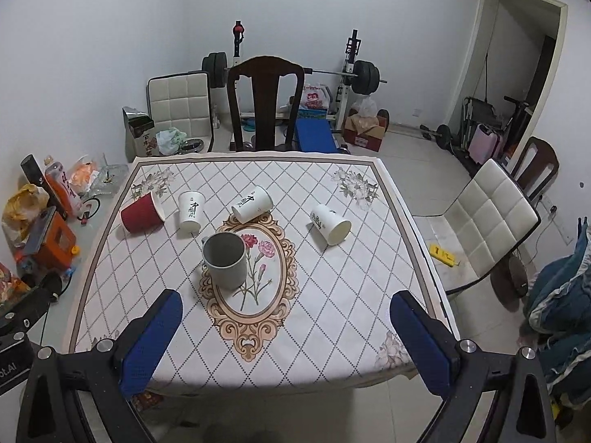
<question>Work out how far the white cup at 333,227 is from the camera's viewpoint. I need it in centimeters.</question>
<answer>56.0 cm</answer>
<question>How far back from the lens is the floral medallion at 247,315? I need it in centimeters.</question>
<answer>47.5 cm</answer>
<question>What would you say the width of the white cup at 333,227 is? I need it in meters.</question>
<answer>0.061 m</answer>
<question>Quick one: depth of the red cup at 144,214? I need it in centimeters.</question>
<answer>55.2 cm</answer>
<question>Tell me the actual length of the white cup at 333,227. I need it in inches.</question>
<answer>4.0 in</answer>
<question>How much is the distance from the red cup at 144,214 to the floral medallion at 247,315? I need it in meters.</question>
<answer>0.352 m</answer>
